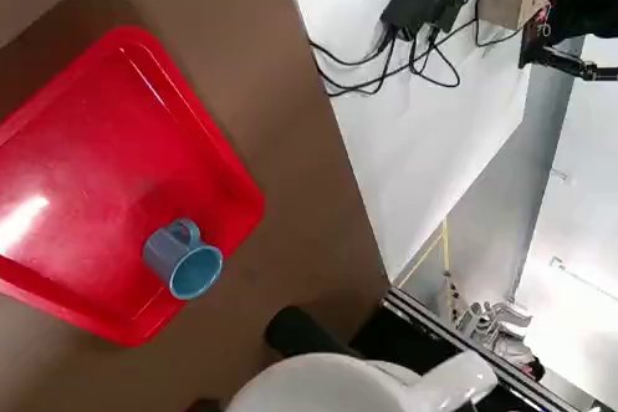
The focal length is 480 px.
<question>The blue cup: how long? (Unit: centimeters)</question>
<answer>9.3 centimeters</answer>
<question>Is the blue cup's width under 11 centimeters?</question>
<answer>yep</answer>
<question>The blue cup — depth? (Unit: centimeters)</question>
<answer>55.6 centimeters</answer>
